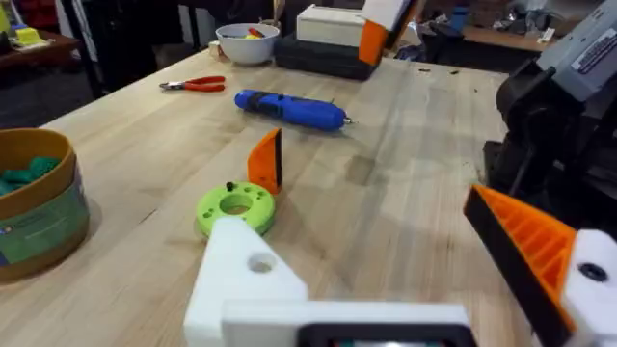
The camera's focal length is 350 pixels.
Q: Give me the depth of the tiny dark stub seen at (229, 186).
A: The tiny dark stub seen at (229, 186) sits about 41.9 cm away.
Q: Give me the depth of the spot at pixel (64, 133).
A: The spot at pixel (64, 133) sits about 56.9 cm away.
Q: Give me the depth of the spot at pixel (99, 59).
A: The spot at pixel (99, 59) sits about 210.4 cm away.
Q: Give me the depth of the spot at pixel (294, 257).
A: The spot at pixel (294, 257) sits about 36.7 cm away.
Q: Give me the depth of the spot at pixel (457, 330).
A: The spot at pixel (457, 330) sits about 11.5 cm away.
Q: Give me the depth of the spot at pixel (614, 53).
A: The spot at pixel (614, 53) sits about 32.9 cm away.
